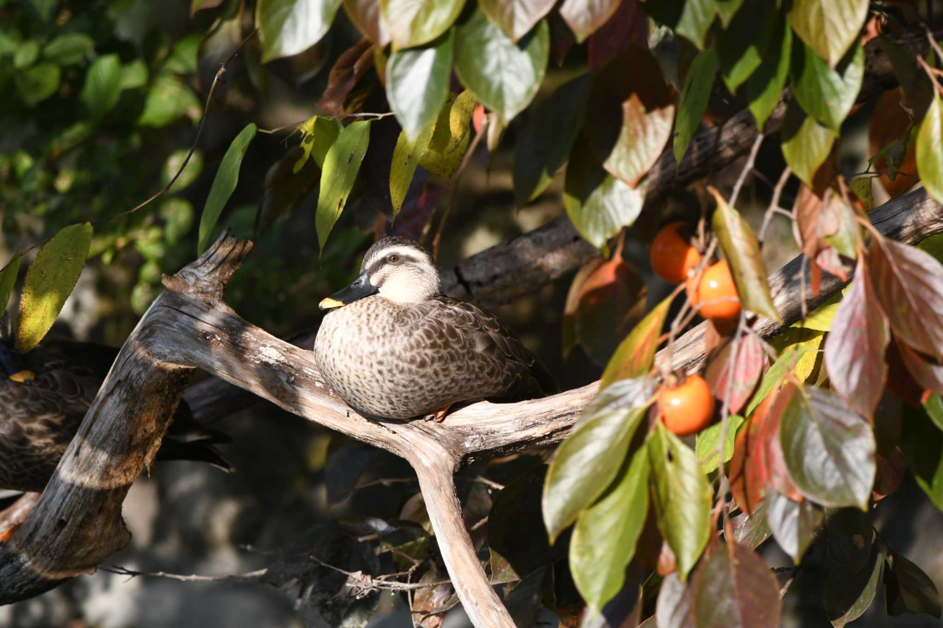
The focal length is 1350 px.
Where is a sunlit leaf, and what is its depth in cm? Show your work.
Pixel: (610, 532)
Endpoints: (585, 600), (644, 446)
Span in the image = √((644 - 585)² + (600 - 446)²) = 165 px
Actual span ≈ 14.1 cm
Depth = focal length × actual span / span in the image = 1350 × 14.1 / 165 = 115.4 cm
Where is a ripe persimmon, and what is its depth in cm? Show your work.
Pixel: (686, 406)
Endpoints: (672, 430), (703, 378)
Span in the image = √((703 - 672)² + (430 - 378)²) = 61 px
Actual span ≈ 5.5 cm
Depth = focal length × actual span / span in the image = 1350 × 5.5 / 61 = 121.7 cm
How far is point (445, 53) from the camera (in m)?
1.153
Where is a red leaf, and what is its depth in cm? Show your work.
Pixel: (858, 347)
Endpoints: (858, 412), (862, 260)
Span in the image = √((862 - 858)² + (412 - 260)²) = 152 px
Actual span ≈ 13.0 cm
Depth = focal length × actual span / span in the image = 1350 × 13.0 / 152 = 115.5 cm
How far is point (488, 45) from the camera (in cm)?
114.4
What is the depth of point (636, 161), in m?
1.191
